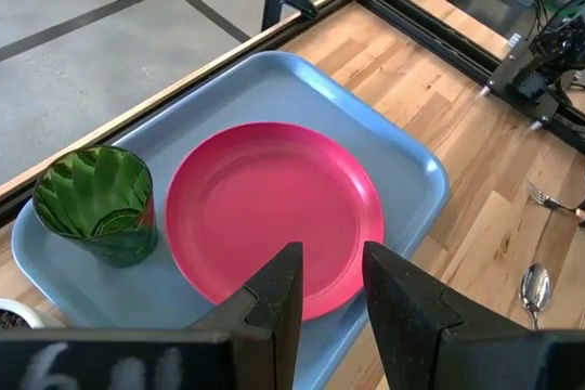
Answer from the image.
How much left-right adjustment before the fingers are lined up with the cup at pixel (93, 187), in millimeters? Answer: 209 to the left
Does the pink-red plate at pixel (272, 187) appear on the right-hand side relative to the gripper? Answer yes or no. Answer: no
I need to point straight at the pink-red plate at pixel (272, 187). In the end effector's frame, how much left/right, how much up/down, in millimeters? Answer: 52 to the left, 85 down
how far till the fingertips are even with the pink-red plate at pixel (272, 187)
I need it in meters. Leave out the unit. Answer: 0.327
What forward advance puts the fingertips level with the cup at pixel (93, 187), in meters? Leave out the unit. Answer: 0.214
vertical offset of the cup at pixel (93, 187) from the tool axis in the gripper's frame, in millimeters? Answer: 47 down
